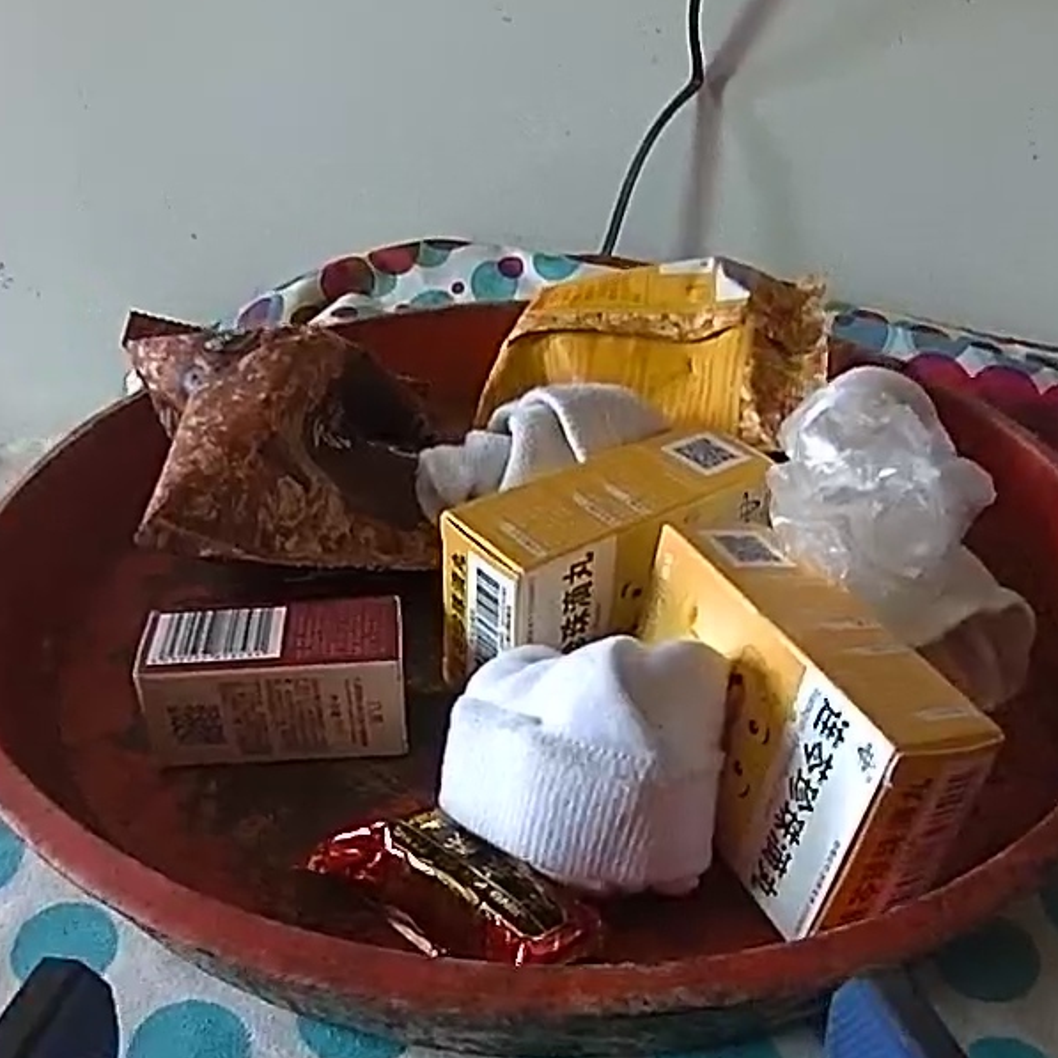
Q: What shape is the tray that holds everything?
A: It is round, with a raised rim.
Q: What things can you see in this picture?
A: There are small cartons, rolled white socks, snack-like packets, a shiny red and gold wrapper and some clear plastic in a tray on a spotted cloth, with a cable against the wall behind.
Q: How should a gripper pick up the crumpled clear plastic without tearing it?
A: Pinch it gently and lift slowly.
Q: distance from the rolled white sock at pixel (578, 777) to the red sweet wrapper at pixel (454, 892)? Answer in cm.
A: My estimate is 3.3 cm.
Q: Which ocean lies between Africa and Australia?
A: The Indian Ocean lies between Africa and Australia.
